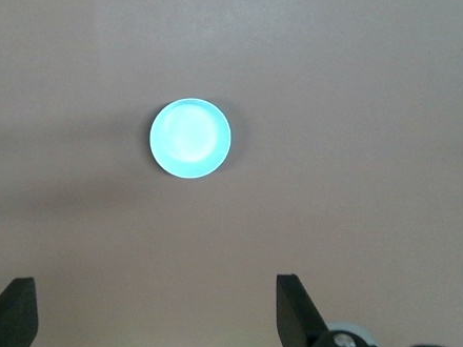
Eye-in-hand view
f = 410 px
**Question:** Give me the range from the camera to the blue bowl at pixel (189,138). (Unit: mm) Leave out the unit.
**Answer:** 638

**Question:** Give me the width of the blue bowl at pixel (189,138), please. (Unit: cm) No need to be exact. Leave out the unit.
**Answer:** 12

